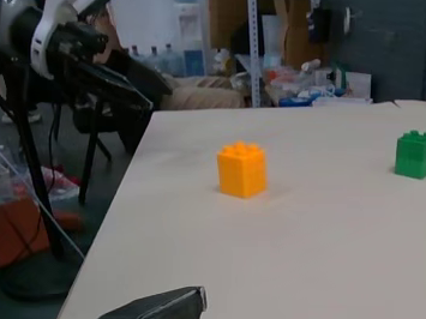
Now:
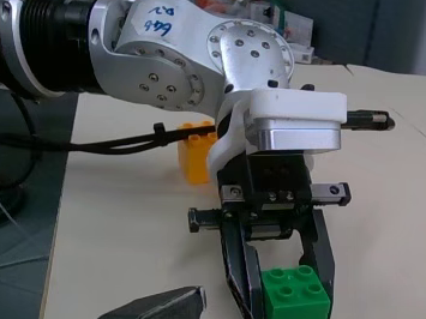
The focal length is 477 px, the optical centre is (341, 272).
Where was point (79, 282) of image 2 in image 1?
[101, 293]
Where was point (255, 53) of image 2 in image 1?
moved
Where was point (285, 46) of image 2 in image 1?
moved
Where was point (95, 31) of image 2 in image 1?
moved
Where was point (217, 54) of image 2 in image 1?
moved
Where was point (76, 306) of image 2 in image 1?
[92, 313]
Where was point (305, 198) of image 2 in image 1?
moved
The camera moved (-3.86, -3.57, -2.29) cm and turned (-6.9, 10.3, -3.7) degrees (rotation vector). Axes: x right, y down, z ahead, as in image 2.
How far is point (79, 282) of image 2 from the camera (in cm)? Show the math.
Match in image 1: (101, 293)
Lens distortion: small
Corrected for the turn = (101, 293) rotated by (6.9, -10.3, 3.7) degrees = (-19, 214)
Shift in x = -19 − 79 = -98 px
Pixels from centre = -19 − 341 = -360 px
Depth = (focal length × move right − pixels from centre × move ahead) / shift = (477 × (-3.86) − (-360) × (-2.29)) / (-98) = (-1841.22 − 824.4) / (-98) = -2665.62 / (-98) = 27.2 cm
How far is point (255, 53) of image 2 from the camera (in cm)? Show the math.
Match in image 1: it moved, so can't triangulate
Depth ≈ 28.6 cm
